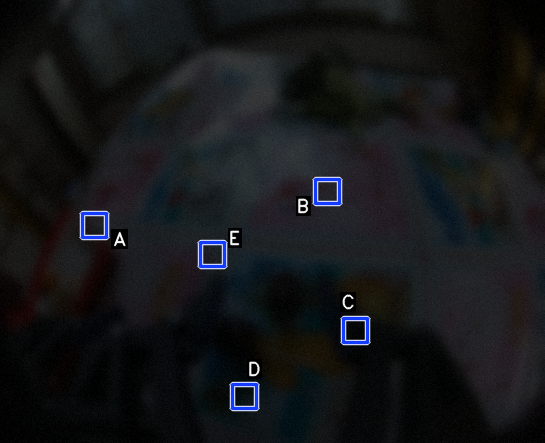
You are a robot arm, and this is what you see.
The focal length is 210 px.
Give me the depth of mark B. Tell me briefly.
Close to 170 millimetres.
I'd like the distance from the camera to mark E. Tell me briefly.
Looks like 161 millimetres.
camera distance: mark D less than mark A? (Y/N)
Y
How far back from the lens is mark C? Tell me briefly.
70 millimetres, roughly.
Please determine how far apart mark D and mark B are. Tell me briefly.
approx 167 millimetres
